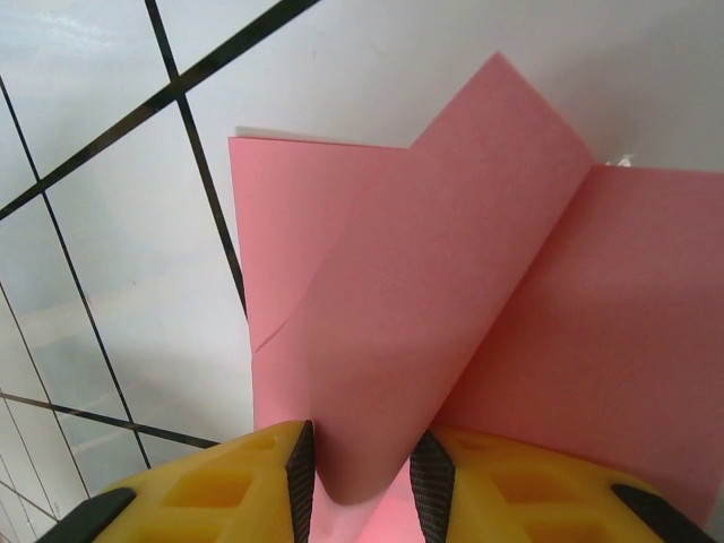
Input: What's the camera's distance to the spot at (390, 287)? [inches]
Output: 3.0in
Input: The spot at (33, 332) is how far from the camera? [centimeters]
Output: 22.3cm
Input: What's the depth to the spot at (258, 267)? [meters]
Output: 0.105m
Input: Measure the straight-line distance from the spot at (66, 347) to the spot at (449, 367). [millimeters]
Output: 197mm
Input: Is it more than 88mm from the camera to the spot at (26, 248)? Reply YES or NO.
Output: YES
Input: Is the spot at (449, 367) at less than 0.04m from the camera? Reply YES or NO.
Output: NO
